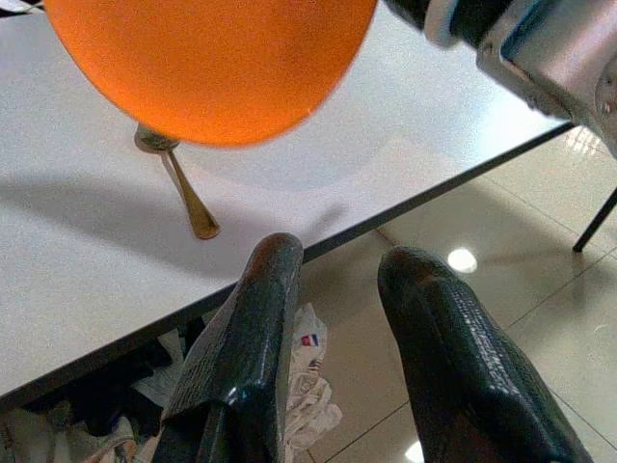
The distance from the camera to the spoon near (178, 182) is 33.6 cm.
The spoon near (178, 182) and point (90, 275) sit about 10.6 cm from each other.
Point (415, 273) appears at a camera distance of 8.1 cm.
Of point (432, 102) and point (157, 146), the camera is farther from point (432, 102).
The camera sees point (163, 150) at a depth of 36.8 cm.
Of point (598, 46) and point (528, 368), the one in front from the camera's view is point (528, 368).
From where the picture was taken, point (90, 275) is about 26.7 cm away.
